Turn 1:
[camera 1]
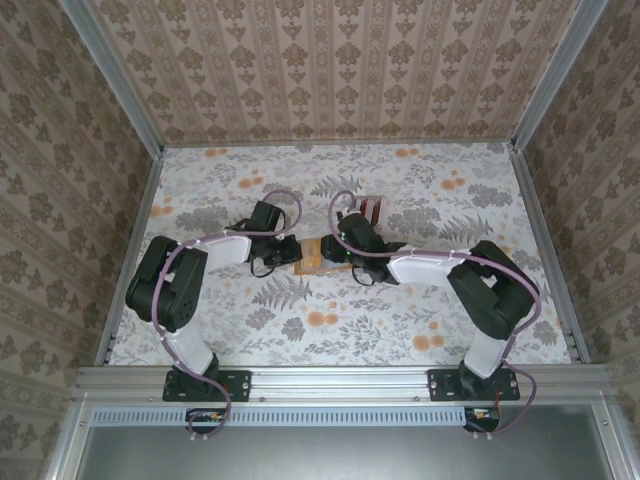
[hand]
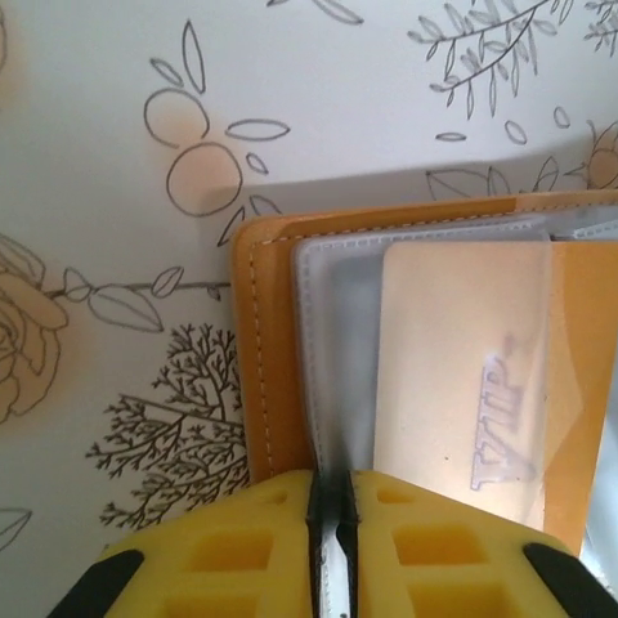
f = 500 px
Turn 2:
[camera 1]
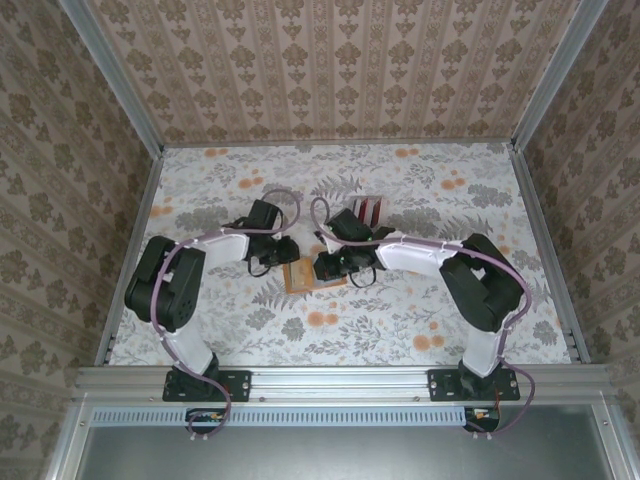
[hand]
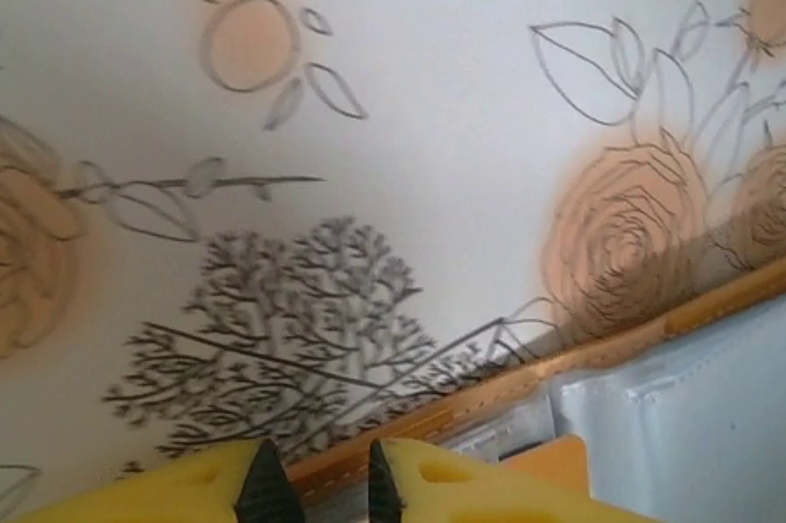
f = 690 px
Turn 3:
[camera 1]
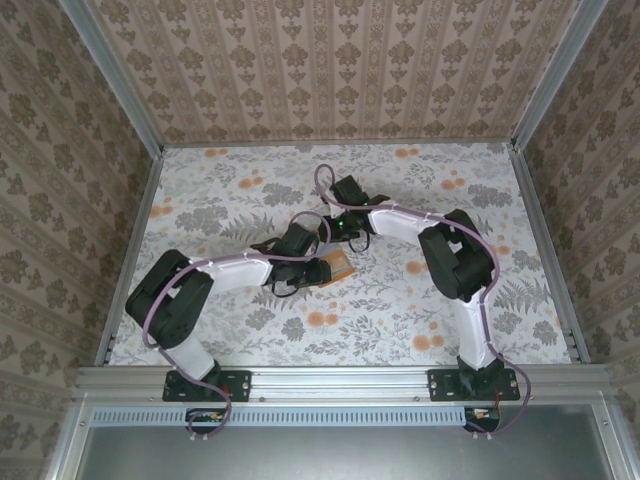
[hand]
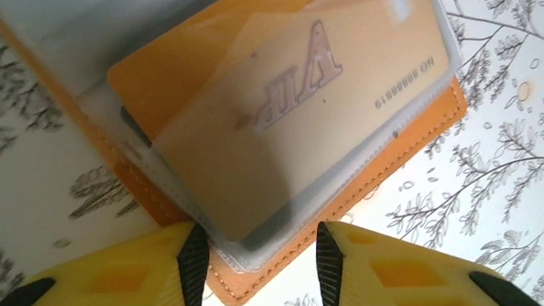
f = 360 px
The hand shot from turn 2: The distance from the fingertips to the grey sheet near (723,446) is 7.6 centimetres.
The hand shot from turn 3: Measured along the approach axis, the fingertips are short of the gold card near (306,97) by 1.2 centimetres.
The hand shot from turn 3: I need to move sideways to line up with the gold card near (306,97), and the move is 1.1 centimetres right.
